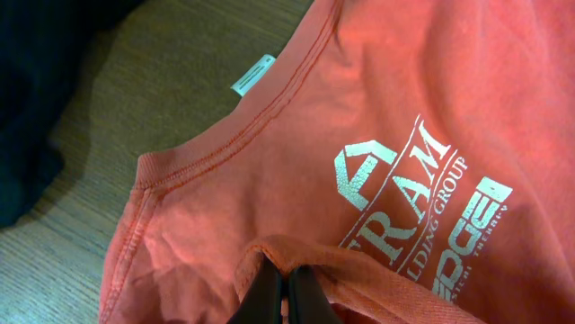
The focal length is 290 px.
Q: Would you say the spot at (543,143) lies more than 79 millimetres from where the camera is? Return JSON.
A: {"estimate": true}
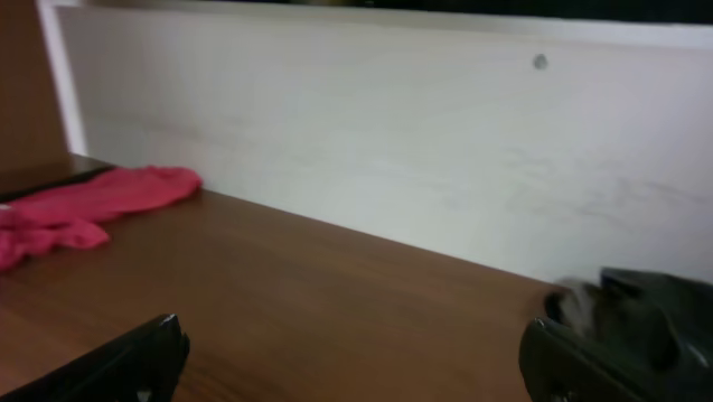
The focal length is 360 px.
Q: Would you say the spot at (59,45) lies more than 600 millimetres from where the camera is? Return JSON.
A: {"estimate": true}
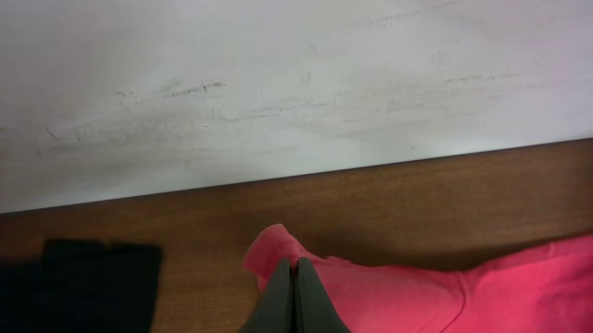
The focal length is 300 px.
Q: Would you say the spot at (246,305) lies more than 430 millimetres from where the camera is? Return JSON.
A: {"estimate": false}
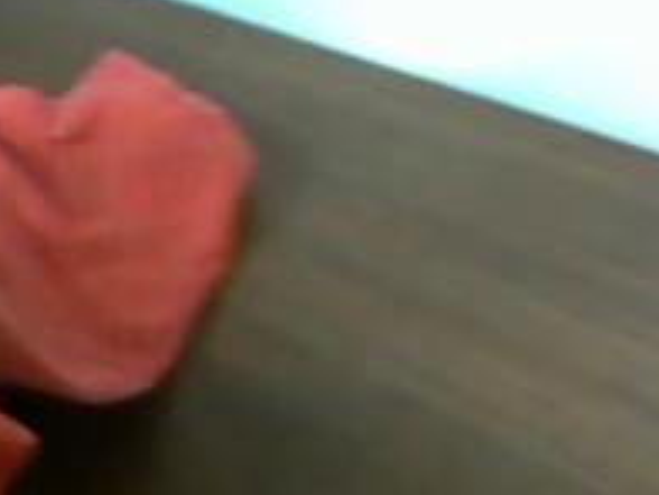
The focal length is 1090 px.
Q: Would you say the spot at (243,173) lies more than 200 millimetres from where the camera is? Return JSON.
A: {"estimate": true}
